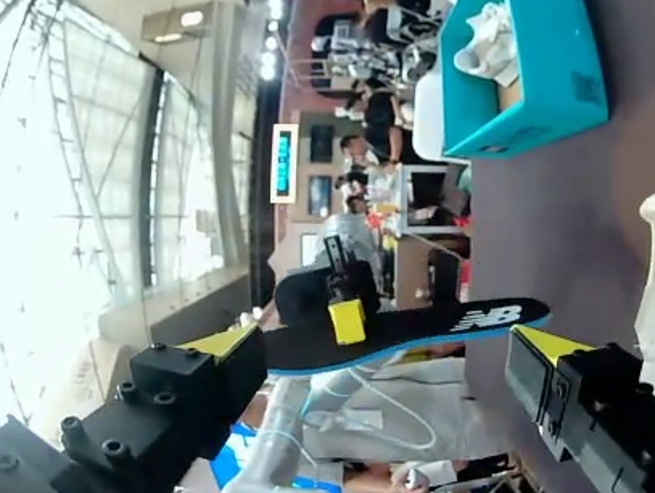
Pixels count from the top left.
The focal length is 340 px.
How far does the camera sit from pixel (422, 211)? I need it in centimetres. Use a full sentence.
The depth of pixel (422, 211) is 283.0 cm.
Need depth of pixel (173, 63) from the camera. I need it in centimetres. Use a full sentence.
The distance between the lens and pixel (173, 63) is 575.2 cm.
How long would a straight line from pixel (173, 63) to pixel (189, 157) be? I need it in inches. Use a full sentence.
Between pixel (173, 63) and pixel (189, 157), the distance is 79.1 in.
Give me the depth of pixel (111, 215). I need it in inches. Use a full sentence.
The camera sees pixel (111, 215) at a depth of 205.1 in.
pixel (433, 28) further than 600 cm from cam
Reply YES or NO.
NO
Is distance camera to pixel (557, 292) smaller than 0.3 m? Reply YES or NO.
NO
